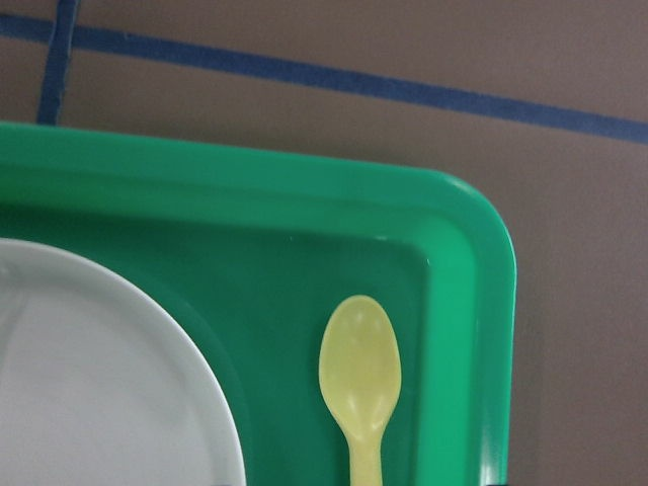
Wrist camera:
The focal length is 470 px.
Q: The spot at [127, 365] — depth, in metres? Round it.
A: ~0.18 m
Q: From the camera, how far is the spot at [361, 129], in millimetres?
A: ~212 mm
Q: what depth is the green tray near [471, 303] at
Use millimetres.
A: ~189 mm
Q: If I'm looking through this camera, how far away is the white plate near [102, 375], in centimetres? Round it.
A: ~18 cm
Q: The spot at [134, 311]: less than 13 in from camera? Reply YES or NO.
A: YES
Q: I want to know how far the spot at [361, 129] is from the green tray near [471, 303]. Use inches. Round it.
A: ~4 in
